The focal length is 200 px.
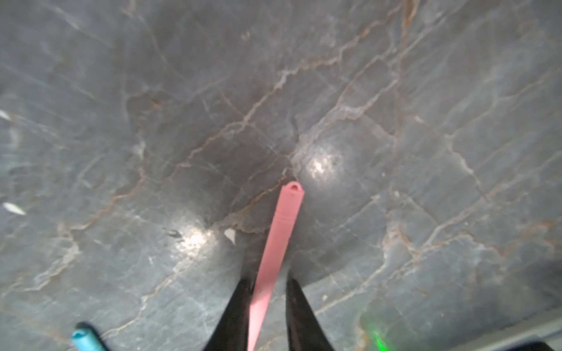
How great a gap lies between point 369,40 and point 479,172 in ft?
0.23

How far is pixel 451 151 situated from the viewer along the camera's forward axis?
0.08 meters

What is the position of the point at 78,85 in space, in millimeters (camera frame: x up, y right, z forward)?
(26, -59, 60)

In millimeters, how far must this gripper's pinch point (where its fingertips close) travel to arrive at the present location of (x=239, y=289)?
19

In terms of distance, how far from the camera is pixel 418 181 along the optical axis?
81 mm

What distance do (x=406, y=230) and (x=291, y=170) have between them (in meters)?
0.06

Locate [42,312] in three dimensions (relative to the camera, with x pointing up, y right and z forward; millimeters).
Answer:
(-60, -108, 92)

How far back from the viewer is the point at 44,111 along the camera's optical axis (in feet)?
0.20

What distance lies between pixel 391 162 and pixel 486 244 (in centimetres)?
7.4

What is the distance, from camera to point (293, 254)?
0.298 feet

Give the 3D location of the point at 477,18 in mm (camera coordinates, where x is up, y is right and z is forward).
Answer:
(46, 64, 61)

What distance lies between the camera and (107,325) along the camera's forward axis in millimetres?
98

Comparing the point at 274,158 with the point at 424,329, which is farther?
the point at 424,329

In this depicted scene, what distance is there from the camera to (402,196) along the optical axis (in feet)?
0.27

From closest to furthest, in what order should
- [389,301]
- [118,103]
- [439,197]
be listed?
[118,103] < [439,197] < [389,301]

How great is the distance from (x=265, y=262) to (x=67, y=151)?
0.08 m

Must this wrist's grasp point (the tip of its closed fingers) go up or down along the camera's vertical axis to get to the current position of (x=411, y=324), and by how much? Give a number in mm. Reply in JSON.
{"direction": "down", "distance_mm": 33}

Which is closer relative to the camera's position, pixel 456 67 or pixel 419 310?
pixel 456 67

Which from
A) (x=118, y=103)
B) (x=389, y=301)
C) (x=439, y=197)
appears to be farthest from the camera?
(x=389, y=301)

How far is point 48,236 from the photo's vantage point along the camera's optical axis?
0.254 ft

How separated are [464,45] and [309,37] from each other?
0.169 ft

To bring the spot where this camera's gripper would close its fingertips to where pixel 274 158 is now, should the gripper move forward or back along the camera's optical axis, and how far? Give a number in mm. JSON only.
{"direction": "back", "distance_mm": 22}

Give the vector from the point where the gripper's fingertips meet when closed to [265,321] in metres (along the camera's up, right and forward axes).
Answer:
(-0.023, -0.005, 0.011)

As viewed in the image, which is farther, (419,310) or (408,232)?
(419,310)

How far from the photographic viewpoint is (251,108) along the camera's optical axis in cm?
6.6
